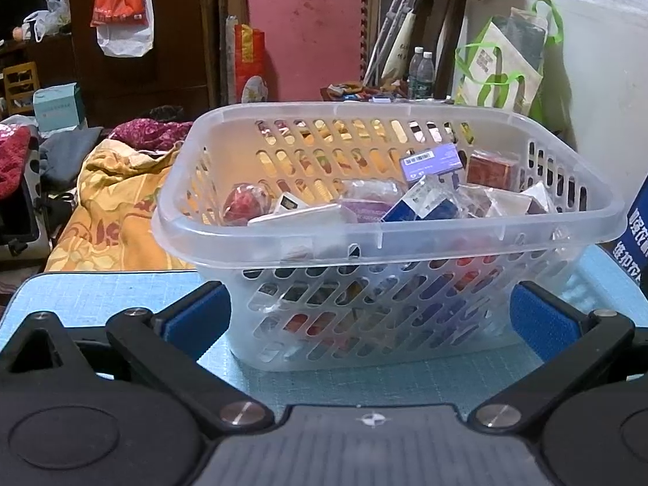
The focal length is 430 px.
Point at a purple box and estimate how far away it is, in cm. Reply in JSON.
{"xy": [438, 160], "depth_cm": 35.6}
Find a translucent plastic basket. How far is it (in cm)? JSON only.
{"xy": [380, 292], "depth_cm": 23.8}
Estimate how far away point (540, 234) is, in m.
0.221
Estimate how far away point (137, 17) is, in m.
1.897
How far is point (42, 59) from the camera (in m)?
1.893
